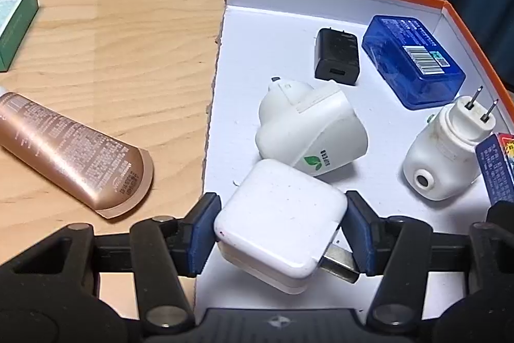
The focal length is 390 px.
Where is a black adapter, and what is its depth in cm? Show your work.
Pixel: (336, 62)
Opposite edges: (314, 54), (358, 58)
Apparent span = √((358 − 314)² + (58 − 54)²) = 44 px
Actual span ≈ 3.6 cm
Depth = focal length × actual span ÷ apparent span = 390 × 3.6 ÷ 44 = 31.9 cm
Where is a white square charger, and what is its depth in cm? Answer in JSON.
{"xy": [281, 225], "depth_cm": 12.9}
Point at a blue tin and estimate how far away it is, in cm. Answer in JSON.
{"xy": [412, 60], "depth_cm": 29.8}
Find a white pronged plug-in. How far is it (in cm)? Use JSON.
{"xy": [442, 158], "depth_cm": 21.8}
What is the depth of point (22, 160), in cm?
19.7
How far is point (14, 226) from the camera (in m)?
0.17
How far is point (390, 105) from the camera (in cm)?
30.5
